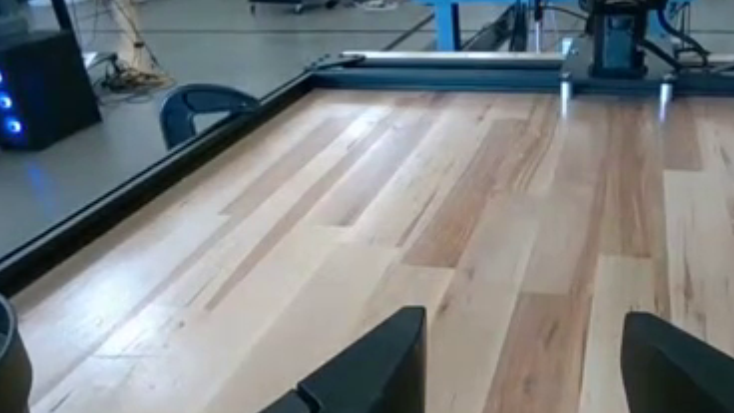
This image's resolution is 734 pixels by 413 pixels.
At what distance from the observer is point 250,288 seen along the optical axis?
43.1 cm

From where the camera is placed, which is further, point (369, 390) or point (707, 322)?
point (707, 322)

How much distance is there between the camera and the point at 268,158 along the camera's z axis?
25.09 inches

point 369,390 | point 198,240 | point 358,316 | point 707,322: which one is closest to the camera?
point 369,390

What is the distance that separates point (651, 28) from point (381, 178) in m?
0.45

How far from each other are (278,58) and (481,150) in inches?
132.01

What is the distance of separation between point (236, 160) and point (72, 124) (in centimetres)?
314.6

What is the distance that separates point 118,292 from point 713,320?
0.37 meters

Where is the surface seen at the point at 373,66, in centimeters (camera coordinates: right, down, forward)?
(1.2, -17.9, 84.9)

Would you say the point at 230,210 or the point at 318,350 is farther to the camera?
the point at 230,210

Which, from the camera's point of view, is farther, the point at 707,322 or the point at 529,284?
the point at 529,284

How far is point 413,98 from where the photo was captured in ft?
2.52

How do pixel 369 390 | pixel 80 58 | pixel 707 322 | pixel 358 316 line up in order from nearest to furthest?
pixel 369 390 → pixel 707 322 → pixel 358 316 → pixel 80 58

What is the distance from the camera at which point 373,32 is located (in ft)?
13.54

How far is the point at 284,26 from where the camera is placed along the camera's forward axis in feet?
14.66

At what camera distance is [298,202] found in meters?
0.54

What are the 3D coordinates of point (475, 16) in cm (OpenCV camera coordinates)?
(37.6, -64.9, 220.6)

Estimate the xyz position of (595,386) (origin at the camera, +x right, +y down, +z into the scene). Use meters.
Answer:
(0.113, 0.089, 0.303)

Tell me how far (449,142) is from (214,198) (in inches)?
8.67

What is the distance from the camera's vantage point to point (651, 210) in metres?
0.46

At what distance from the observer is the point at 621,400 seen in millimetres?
292

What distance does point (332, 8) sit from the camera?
493.7cm

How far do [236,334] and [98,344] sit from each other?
0.260 feet
